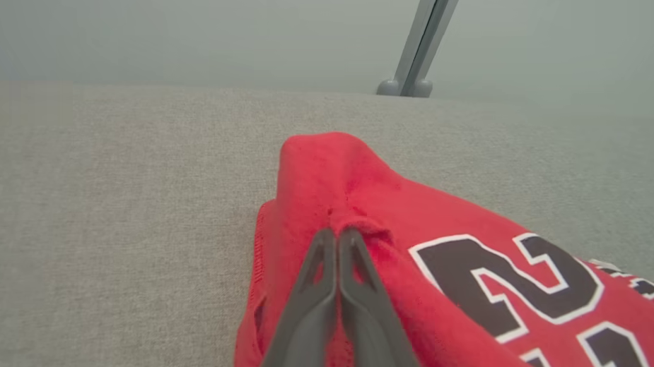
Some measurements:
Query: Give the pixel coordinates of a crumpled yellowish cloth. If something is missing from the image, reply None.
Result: None
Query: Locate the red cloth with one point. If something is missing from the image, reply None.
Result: (457, 277)
